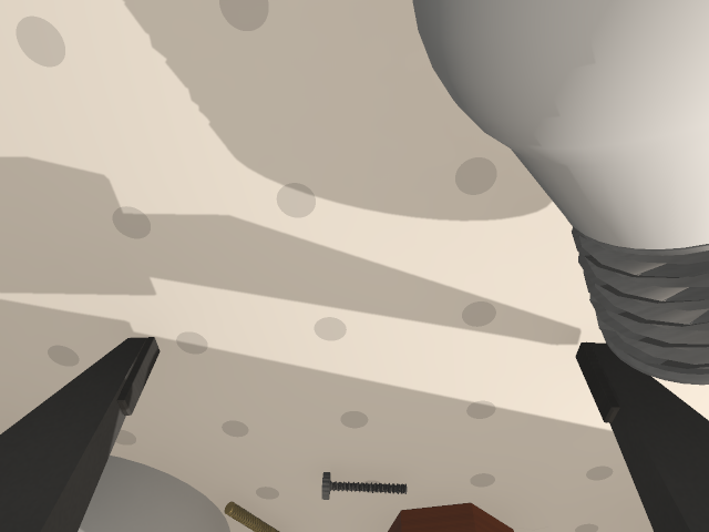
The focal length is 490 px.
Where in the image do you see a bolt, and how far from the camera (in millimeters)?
[247,519], 152 millimeters

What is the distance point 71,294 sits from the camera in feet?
0.34

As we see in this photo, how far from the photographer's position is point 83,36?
74mm

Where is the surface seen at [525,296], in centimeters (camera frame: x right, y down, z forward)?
(3.6, 0.6, 10.1)

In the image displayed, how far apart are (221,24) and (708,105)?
2.51 inches

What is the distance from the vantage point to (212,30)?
0.240 feet

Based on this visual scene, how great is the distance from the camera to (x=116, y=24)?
0.07 meters

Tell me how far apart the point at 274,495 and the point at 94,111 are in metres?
0.12

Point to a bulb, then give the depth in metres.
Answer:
(603, 147), 0.043 metres

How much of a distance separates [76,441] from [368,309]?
59 mm

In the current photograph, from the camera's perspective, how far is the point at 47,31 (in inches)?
2.91

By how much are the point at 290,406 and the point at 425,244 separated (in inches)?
2.32

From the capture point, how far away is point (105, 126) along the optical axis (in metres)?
0.08

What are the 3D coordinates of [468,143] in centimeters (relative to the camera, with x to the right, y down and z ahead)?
(1.9, -2.1, 8.2)

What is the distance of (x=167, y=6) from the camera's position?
0.07m

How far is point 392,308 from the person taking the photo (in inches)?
4.11
